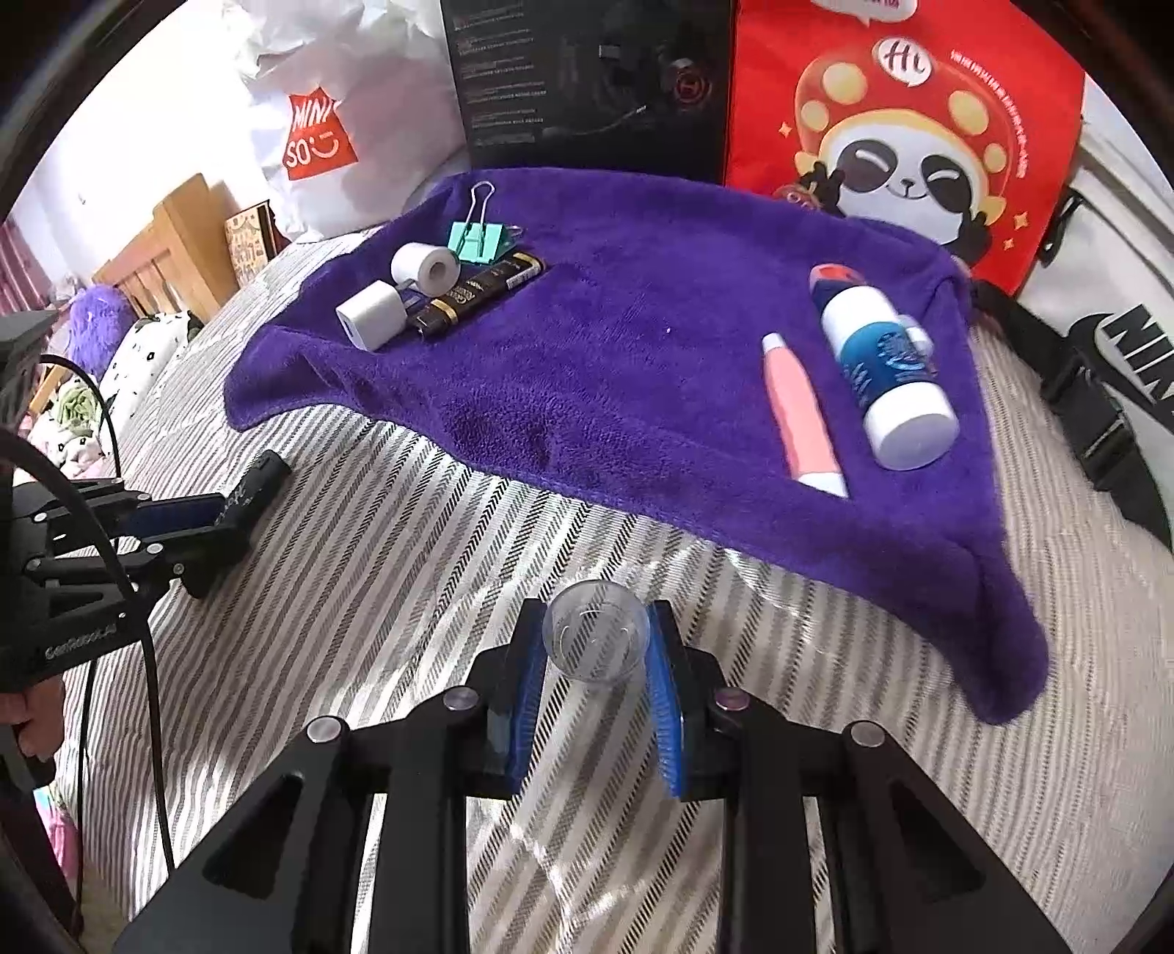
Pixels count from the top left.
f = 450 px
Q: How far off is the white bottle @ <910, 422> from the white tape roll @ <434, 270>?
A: Roughly 0.237 meters.
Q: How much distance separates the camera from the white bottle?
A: It's about 0.124 meters away.
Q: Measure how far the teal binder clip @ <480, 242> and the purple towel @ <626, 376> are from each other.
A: They're about 0.143 meters apart.
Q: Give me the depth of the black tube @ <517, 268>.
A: The camera is 0.217 meters from the black tube @ <517, 268>.
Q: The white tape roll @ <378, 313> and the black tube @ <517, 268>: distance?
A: Estimated: 0.078 meters.
